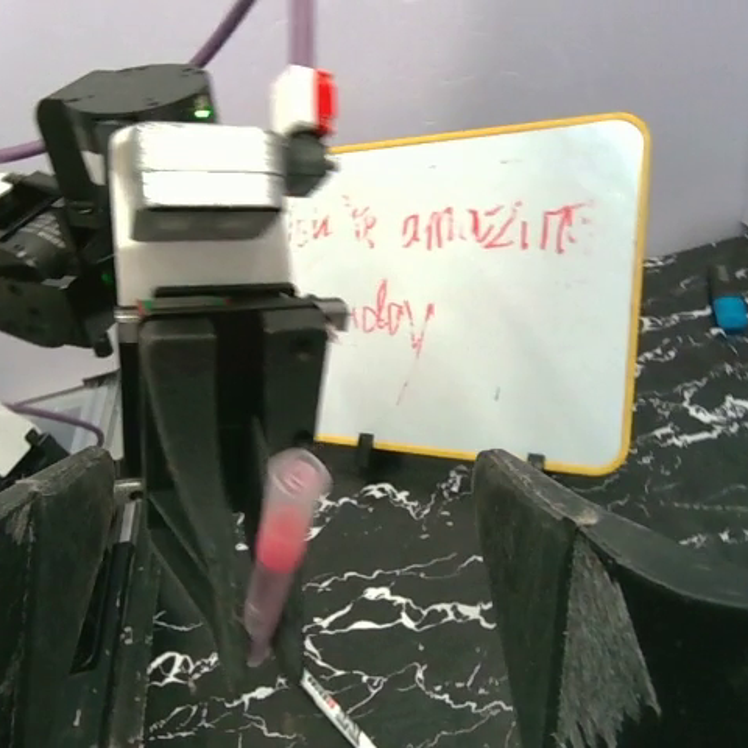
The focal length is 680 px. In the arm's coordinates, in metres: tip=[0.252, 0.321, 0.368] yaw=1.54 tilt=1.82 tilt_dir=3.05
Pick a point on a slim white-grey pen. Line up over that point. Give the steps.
Slim white-grey pen: pixel (335, 717)
Spot straight below the gripper: (302, 495)
Offset right in the picture ≈ -0.053 m (measured in the arm's xy plane; from this camera angle, the point appears right of the landing spot)
Offset up in the picture ≈ 0.125 m (measured in the arm's xy plane; from this camera angle, the point appears below the landing spot)
Picture right, in the arm's axes = (cos(yaw), sin(yaw)) = (cos(1.54), sin(1.54)) = (0.031, 1.000)
Picture up, in the arm's axes = (-sin(yaw), cos(yaw)) = (-1.000, 0.031)
Move = offset right * picture right + offset up * picture up = -0.053 * (0.031, 1.000) + 0.125 * (-1.000, 0.031) = (-0.127, -0.049) m
New position = tip + move = (0.252, 0.321) + (-0.127, -0.049) = (0.125, 0.272) m
Distance to move = sqrt((-0.127)^2 + (-0.049)^2) = 0.136 m
Lined up before the move (within 0.02 m)? 0.136 >= 0.02, so no
